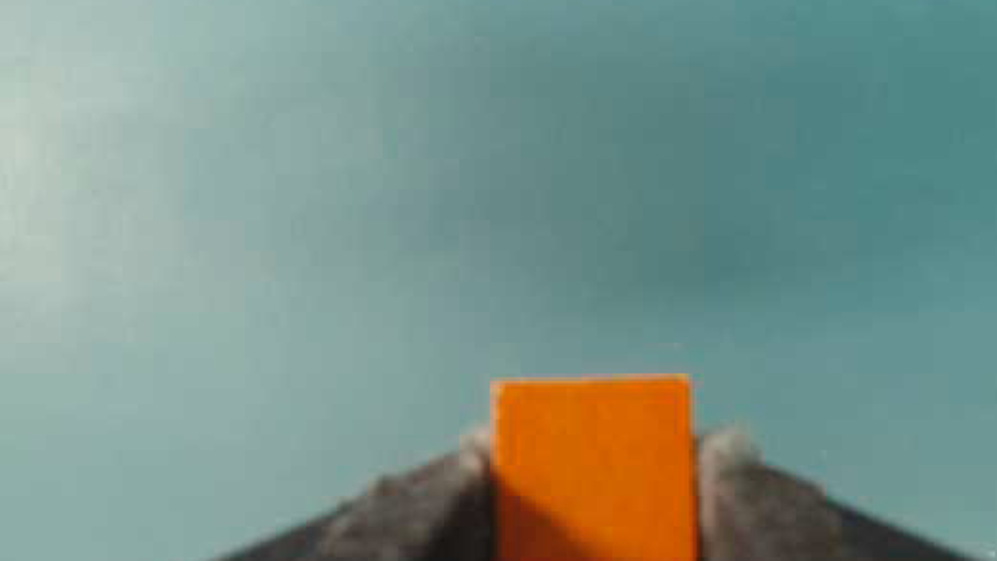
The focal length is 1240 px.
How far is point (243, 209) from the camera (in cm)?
33.2
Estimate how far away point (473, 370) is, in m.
0.32
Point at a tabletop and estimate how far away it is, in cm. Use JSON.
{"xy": [919, 175], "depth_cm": 32.1}
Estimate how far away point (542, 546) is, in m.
0.15
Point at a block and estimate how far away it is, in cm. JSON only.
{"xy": [596, 479], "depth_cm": 14.7}
